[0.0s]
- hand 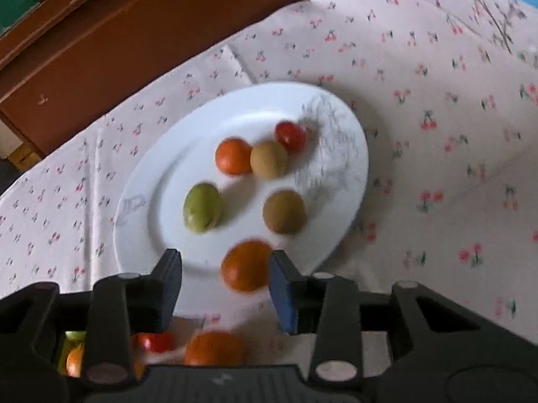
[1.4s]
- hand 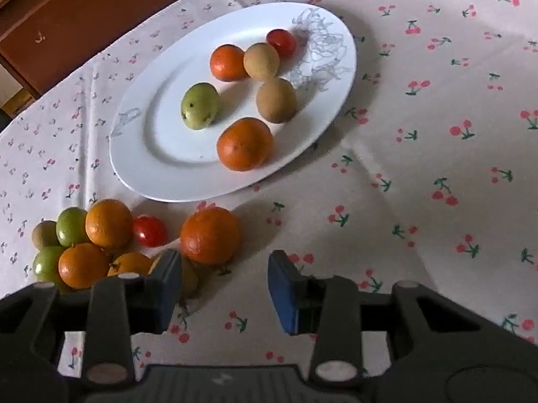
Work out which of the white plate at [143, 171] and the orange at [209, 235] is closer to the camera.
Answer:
The orange
